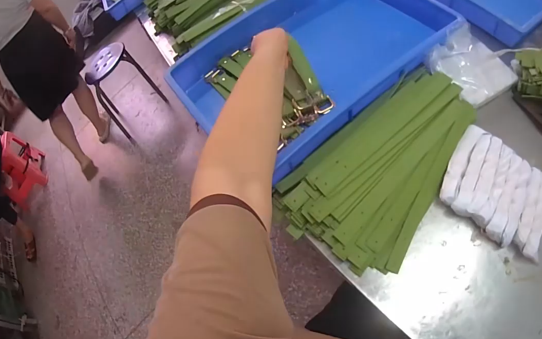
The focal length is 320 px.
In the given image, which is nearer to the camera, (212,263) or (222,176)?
(212,263)

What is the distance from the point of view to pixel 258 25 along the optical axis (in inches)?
28.30

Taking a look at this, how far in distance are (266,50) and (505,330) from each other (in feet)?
1.885

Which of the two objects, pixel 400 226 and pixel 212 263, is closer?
pixel 212 263

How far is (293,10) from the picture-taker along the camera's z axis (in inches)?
28.56

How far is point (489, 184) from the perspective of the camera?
40.5cm

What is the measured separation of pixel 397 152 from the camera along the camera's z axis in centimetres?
47.0

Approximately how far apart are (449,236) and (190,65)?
63.9 centimetres

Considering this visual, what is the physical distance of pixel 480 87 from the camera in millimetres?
485

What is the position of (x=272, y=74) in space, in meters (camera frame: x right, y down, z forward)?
(-0.004, -0.137, 0.449)

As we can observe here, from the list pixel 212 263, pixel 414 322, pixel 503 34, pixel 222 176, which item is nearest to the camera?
pixel 212 263

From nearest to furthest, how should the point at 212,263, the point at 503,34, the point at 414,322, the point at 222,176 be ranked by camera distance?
the point at 212,263, the point at 222,176, the point at 414,322, the point at 503,34

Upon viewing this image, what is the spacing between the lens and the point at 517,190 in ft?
1.276

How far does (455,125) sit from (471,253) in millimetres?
221

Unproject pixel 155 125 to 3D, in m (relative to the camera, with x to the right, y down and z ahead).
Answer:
(-0.694, -0.248, 1.763)

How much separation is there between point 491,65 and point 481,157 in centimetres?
22.5

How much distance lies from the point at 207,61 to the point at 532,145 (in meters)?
0.738

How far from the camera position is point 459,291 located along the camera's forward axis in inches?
15.24

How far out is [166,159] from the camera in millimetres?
1707

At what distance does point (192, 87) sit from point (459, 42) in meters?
0.587

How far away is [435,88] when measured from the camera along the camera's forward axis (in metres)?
0.501

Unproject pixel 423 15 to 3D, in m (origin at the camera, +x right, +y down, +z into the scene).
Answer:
(0.323, -0.364, 0.603)
